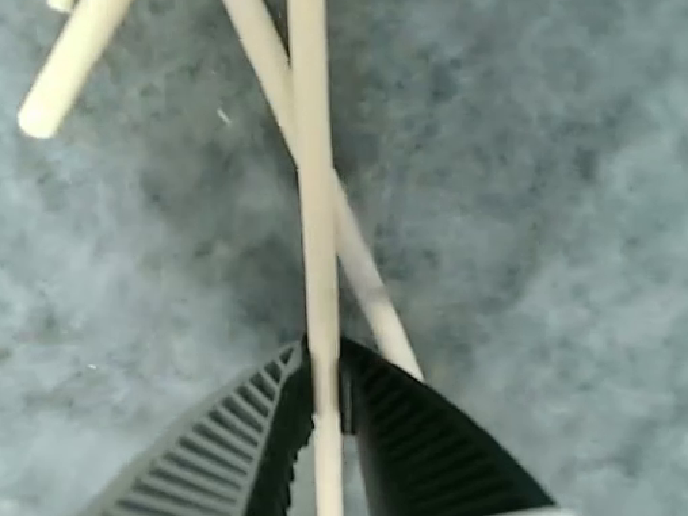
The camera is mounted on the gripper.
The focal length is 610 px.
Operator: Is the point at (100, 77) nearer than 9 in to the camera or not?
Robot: Yes.
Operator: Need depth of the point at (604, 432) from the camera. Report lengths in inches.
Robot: 5.4 in.
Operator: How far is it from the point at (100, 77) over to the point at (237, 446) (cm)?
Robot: 6.8 cm.
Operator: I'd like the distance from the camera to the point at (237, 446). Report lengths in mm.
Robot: 93 mm.
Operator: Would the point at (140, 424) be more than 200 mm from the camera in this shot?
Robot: No.
